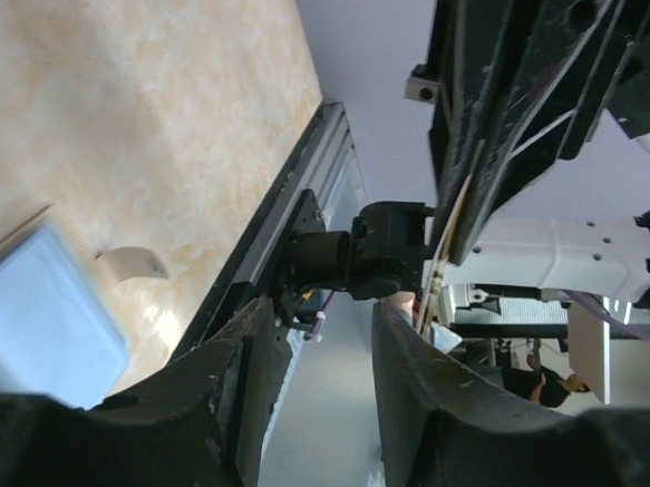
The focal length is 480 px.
<question>In terms of distance from the camera, does the point at (442,71) exceed the point at (323,127)? Return JSON.</question>
<answer>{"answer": false}</answer>
<question>What is the distance between the camera and the point at (2,294)? (in inches) Return JSON.</question>
<answer>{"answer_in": 8.5}</answer>
<question>Ranking the point at (454,293) and the point at (187,268) by distance from the camera, which comes out farther? Return JSON.</question>
<answer>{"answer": "point at (454,293)"}</answer>
<question>How much more distant than the point at (184,74) is the point at (335,163)? (in inches) Return JSON.</question>
<answer>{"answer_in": 12.4}</answer>
<question>Please give distance of the point at (442,71) from the point at (2,294). (in inches) Return JSON.</question>
<answer>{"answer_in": 8.5}</answer>
